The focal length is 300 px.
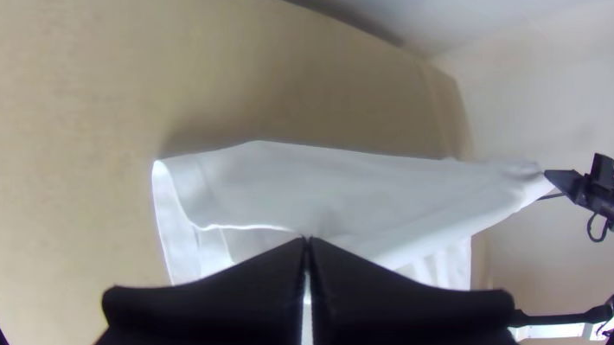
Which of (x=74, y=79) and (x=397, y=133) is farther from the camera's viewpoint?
(x=397, y=133)

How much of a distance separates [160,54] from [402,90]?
418mm

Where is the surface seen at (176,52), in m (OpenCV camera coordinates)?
(-0.114, -0.105, 0.229)

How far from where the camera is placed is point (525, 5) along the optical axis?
2.171 ft

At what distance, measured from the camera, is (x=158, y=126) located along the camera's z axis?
0.210 meters

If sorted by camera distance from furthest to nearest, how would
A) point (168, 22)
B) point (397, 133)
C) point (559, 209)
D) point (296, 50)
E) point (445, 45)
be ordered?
point (559, 209)
point (445, 45)
point (397, 133)
point (296, 50)
point (168, 22)

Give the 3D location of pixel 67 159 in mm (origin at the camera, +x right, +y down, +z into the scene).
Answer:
(-166, -8, 157)

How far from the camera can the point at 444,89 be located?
691mm

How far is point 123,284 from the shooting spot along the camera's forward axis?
0.170 m

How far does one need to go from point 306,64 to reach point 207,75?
0.135 metres

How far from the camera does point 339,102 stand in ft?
1.217

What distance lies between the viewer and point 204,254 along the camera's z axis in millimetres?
202

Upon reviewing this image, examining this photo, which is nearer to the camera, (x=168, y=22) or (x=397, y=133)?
(x=168, y=22)

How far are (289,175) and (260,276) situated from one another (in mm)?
186

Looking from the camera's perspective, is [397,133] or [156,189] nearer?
[156,189]

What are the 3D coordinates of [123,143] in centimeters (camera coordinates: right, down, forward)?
(-13.5, -2.0, 18.8)

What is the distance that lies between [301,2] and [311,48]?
35.1 cm

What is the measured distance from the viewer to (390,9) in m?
0.696

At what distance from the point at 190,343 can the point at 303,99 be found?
1.010 feet

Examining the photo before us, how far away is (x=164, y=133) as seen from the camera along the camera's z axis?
0.700ft

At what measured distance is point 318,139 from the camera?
33.1 cm

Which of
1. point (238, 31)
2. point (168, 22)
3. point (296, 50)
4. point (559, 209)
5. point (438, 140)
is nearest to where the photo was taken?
point (168, 22)

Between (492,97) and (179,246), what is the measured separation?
6.138 ft
